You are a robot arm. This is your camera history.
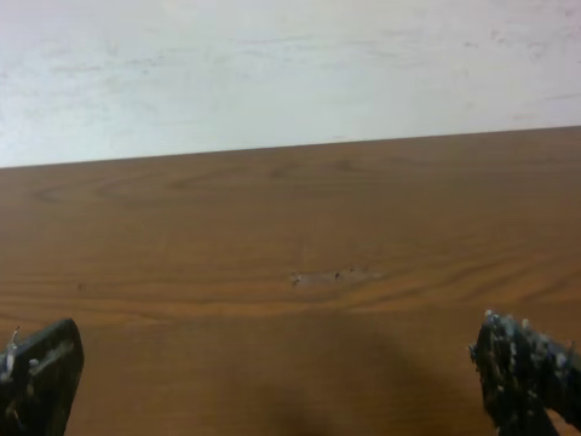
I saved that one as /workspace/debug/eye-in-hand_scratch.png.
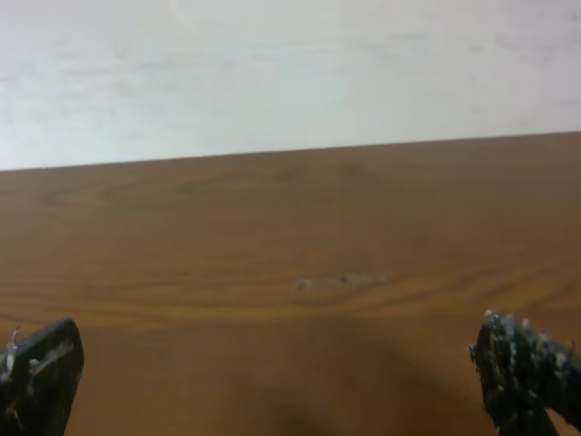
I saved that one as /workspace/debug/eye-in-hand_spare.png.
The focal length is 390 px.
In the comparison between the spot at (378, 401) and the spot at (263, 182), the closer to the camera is the spot at (378, 401).
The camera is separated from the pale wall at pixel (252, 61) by 51.4 centimetres.
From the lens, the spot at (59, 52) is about 50.6 centimetres away.
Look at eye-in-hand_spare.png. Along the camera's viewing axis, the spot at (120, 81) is 52.6 centimetres out.
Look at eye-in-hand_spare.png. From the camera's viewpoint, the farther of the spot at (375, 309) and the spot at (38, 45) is the spot at (38, 45).
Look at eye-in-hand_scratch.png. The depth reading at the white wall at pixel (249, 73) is 52.2 centimetres.
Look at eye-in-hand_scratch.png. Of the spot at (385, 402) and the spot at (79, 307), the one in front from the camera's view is the spot at (385, 402).
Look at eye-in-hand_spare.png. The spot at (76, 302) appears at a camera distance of 34.5 centimetres.
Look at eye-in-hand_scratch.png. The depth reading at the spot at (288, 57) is 51.2 centimetres.
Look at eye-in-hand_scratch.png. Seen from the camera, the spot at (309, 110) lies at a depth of 54.9 centimetres.
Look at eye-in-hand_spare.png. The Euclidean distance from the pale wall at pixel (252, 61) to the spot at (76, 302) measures 35.9 centimetres.
